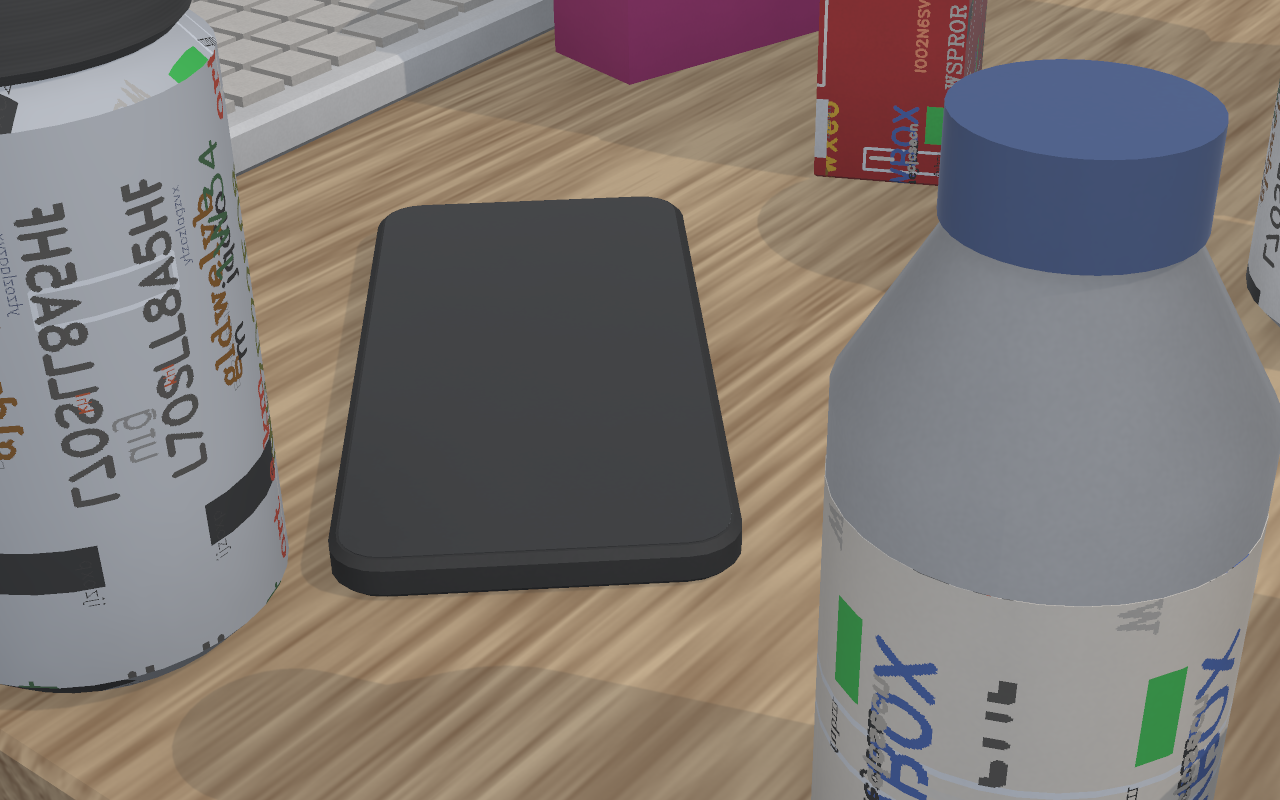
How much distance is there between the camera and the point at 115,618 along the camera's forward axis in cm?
28.0

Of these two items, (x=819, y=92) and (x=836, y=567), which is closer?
(x=836, y=567)

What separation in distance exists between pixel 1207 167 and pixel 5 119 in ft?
0.508

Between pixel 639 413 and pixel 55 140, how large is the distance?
14.0 cm

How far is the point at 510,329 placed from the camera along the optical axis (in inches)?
15.07

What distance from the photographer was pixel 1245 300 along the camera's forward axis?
40.6 centimetres

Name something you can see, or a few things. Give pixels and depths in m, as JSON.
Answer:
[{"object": "phone", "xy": [533, 405], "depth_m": 0.355}]

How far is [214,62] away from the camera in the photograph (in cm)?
26.6

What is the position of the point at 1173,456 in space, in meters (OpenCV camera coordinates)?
(0.057, 0.006, 0.189)

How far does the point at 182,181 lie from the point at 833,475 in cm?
11.0

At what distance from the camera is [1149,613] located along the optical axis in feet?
0.641

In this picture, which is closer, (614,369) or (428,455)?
(428,455)

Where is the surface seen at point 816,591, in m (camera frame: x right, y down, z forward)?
(0.031, 0.034, 0.313)

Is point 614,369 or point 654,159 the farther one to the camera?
point 654,159

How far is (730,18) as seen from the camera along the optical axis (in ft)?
1.797

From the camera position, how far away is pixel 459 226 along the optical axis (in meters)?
0.429

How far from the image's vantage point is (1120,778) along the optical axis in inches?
8.17

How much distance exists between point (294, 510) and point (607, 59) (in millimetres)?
242
